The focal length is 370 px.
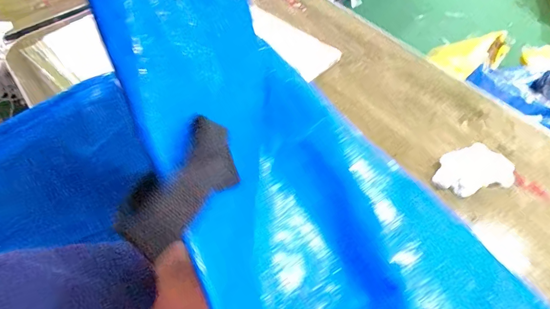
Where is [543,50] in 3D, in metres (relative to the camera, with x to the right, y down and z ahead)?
(0.827, -0.323, 1.196)

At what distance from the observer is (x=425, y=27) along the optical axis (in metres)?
1.488

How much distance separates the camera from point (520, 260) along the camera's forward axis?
18.48 inches

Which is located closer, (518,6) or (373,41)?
(373,41)

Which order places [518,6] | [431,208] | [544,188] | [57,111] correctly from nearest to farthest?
[431,208], [57,111], [544,188], [518,6]

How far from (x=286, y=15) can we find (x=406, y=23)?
90.6 cm

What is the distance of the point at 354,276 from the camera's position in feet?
1.133

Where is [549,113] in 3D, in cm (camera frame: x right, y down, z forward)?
(54.4, -8.4, 77.7)

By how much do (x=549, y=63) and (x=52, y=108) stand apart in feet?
4.413

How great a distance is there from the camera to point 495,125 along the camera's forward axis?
0.584 meters

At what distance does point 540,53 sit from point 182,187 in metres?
1.352

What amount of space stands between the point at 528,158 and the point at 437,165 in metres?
0.131

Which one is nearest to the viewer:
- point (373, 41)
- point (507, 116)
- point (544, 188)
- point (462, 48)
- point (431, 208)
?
point (431, 208)

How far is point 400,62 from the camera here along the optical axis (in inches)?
26.17

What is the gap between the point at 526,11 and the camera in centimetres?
157.0

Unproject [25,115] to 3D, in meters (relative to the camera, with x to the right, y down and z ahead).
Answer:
(-0.314, -0.049, 0.440)

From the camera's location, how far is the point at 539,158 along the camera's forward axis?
0.549m

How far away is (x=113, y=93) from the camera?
462 mm

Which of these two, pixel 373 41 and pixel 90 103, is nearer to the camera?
pixel 90 103

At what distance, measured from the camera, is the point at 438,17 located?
1.527 m

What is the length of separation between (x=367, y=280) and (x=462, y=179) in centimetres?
25.4

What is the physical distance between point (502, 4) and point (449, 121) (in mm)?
1334

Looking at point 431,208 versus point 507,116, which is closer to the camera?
point 431,208
